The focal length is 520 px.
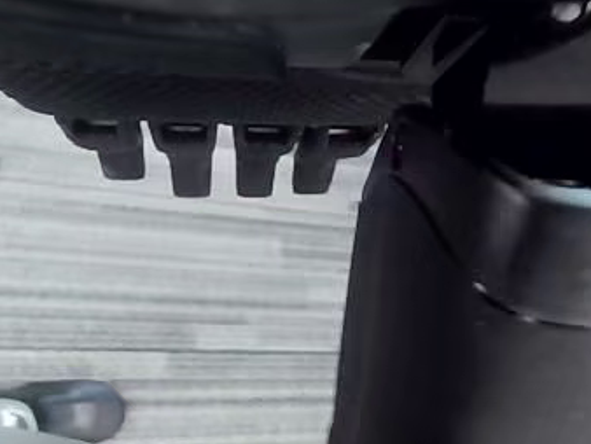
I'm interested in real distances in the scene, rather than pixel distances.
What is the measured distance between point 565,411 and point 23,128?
2.099ft

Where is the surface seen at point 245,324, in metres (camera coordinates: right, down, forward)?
(-0.061, 0.124, 0.623)

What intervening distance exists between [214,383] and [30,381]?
197 mm

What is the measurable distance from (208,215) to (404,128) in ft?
1.94

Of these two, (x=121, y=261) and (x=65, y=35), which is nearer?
(x=65, y=35)

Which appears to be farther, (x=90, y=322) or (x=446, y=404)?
(x=90, y=322)

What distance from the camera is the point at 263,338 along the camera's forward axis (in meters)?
0.63

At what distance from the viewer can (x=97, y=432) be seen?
20.35 inches

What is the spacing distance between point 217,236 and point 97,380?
214 millimetres

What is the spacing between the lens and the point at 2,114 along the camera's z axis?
57.8 centimetres

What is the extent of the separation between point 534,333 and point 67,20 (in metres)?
0.05

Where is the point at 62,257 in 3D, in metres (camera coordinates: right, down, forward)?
(-0.258, 0.040, 0.563)

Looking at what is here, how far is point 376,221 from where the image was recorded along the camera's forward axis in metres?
0.06

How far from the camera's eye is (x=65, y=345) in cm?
54.5

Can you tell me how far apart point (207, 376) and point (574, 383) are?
0.58 m

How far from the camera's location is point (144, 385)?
22.24 inches

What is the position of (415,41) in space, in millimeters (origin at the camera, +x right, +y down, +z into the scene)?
(13, -20, 61)

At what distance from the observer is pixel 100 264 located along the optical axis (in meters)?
0.58

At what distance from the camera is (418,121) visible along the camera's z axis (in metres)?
0.06

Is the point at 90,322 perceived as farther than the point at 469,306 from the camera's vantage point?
Yes

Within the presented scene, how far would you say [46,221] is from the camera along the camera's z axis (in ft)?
1.86
